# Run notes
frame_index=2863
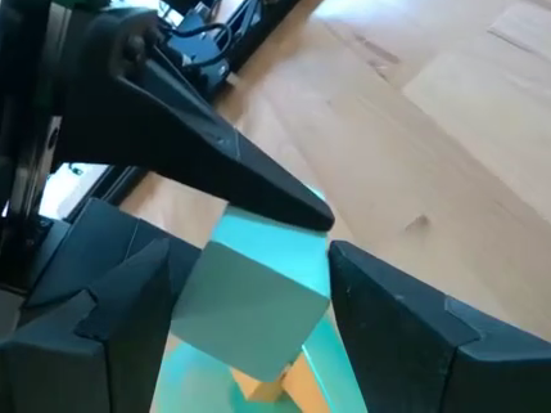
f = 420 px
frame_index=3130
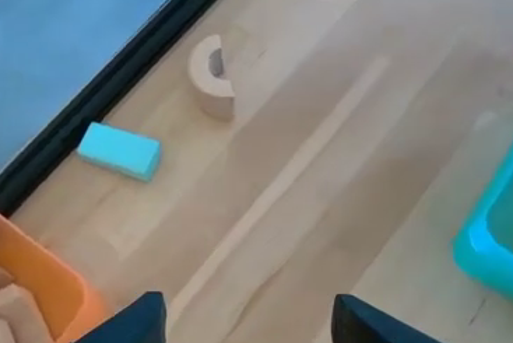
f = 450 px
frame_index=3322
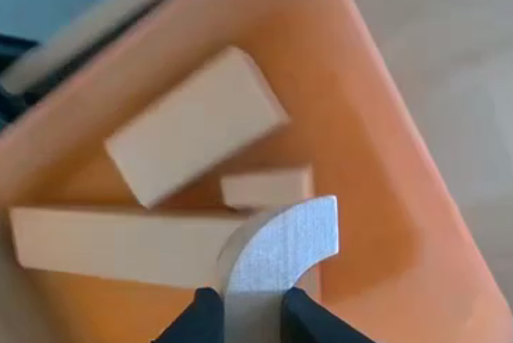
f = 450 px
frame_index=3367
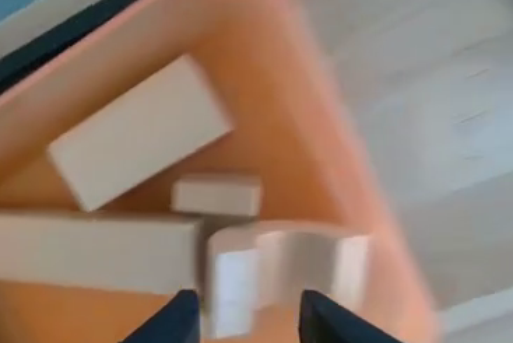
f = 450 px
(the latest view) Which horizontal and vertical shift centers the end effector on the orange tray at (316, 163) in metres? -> Right by 0.033 meters, up by 0.021 meters
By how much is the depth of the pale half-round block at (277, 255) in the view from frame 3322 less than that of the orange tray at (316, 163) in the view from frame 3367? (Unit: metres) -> 0.079 meters
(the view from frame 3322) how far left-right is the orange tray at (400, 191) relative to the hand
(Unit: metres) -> Right by 0.064 meters
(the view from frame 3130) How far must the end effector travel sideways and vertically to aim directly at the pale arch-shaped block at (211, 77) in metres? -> Left by 0.008 meters, up by 0.052 meters
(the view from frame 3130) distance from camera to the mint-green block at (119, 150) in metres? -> 0.354 meters
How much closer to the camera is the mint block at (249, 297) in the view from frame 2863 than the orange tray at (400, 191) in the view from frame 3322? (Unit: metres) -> 0.075 meters
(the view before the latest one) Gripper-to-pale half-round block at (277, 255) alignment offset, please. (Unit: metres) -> Right by 0.006 meters, up by 0.016 meters
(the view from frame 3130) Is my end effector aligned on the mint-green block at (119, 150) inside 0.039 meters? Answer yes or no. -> No
